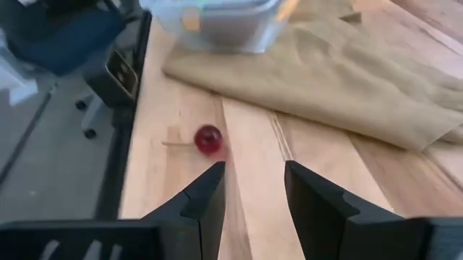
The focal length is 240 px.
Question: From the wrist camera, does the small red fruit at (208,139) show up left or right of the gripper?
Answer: left

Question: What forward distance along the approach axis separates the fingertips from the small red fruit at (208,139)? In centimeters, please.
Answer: 7.5

